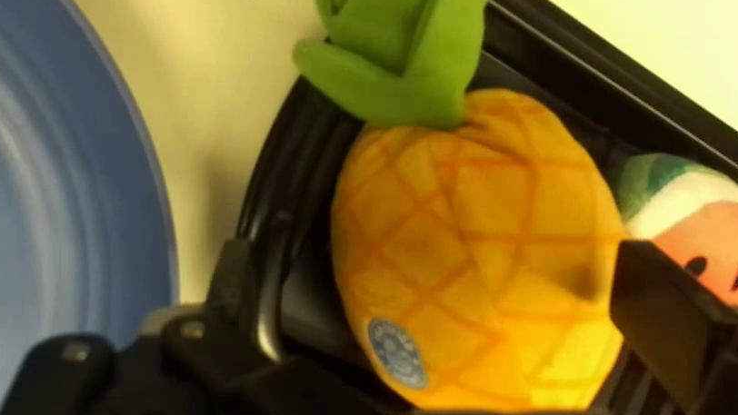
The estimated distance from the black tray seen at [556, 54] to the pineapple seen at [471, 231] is 3.6 inches.
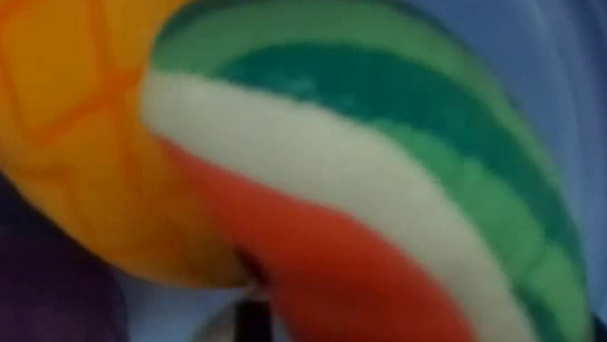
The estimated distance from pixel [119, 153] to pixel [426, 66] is 2.0 inches.
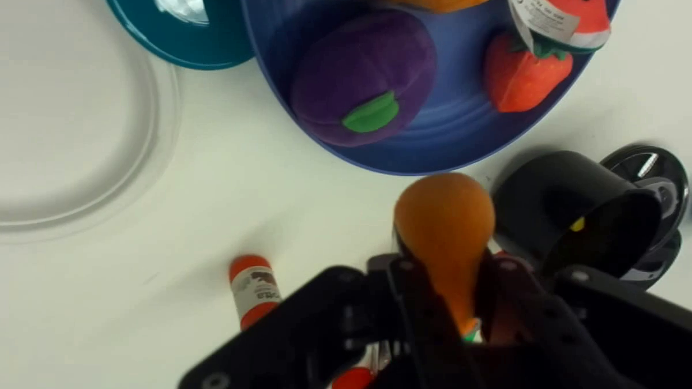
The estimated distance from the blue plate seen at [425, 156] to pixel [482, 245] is 7.0 inches.
